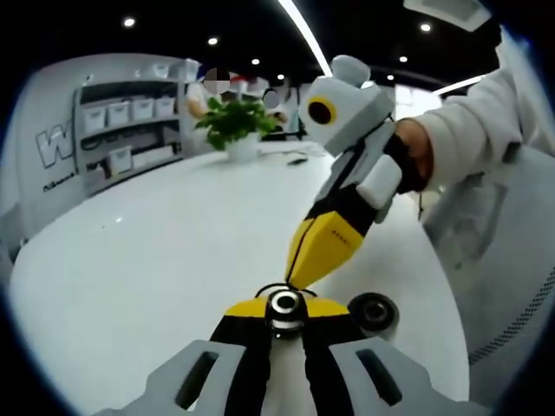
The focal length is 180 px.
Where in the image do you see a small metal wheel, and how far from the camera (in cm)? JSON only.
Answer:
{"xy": [287, 309], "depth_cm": 11.6}

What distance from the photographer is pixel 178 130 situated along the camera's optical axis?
95.01 inches

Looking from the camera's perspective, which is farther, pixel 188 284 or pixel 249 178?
pixel 249 178

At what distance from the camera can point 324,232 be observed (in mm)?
99

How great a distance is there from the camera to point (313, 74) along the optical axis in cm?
422.7

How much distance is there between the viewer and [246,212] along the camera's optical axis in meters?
0.303

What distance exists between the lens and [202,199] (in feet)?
1.220

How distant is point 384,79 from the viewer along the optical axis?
3.571m

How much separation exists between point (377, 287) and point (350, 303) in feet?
0.164

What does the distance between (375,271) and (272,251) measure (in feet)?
0.378

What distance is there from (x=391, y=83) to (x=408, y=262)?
5.794 metres

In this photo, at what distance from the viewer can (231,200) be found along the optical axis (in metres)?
0.357

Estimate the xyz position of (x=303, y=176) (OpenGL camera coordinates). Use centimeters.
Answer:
(5.7, 10.0, -49.9)

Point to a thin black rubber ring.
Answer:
[264,289]

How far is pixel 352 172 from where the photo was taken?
119 mm

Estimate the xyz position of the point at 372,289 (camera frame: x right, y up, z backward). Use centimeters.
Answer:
(8.3, -7.1, -14.6)

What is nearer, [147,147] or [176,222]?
[176,222]

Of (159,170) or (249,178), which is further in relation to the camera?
(159,170)

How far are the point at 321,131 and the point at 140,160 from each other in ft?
8.250
